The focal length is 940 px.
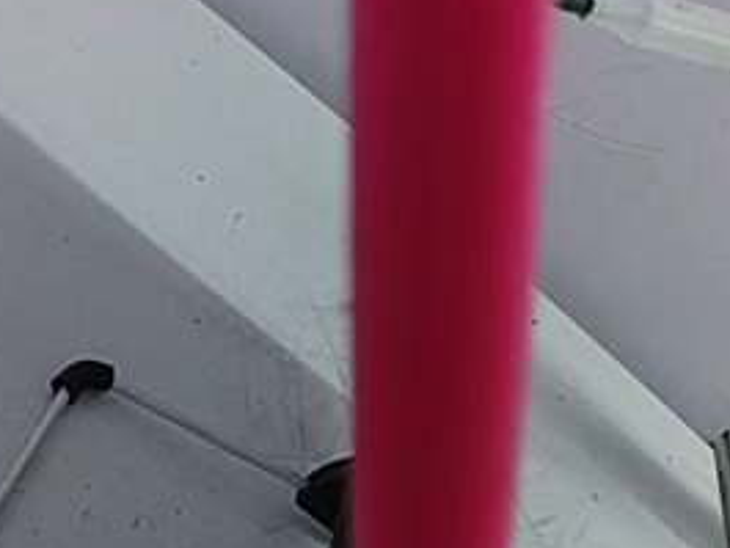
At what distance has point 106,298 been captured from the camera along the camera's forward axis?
1.255 feet

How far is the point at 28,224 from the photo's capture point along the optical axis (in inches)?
15.13

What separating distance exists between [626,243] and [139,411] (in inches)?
19.76

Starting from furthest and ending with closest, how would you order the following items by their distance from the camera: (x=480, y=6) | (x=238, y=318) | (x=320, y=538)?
(x=238, y=318)
(x=320, y=538)
(x=480, y=6)

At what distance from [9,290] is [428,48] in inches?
13.60

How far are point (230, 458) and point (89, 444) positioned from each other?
0.205 feet

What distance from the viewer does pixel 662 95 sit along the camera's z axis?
698 mm

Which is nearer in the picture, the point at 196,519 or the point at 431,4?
the point at 431,4

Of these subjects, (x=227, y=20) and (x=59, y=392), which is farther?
(x=227, y=20)

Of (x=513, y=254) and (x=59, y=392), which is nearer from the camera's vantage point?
(x=513, y=254)

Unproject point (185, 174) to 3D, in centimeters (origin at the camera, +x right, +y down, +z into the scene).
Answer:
(-9.8, -5.5, 50.7)

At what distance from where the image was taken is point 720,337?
744 millimetres

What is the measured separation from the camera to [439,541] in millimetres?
39

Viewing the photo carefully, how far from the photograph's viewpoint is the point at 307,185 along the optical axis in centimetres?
60.3

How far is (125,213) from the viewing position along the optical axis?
0.44 meters

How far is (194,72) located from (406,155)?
61.6 cm

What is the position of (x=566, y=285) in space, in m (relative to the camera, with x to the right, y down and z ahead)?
(0.166, 0.008, 0.766)

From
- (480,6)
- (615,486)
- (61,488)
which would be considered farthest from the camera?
(615,486)

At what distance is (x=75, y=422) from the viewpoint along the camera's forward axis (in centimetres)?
31.9

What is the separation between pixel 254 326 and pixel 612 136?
0.40 m

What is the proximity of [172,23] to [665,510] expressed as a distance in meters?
0.49

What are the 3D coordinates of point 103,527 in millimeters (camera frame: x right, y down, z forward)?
(-86, 82, 291)

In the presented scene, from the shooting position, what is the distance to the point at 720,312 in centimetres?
73.7
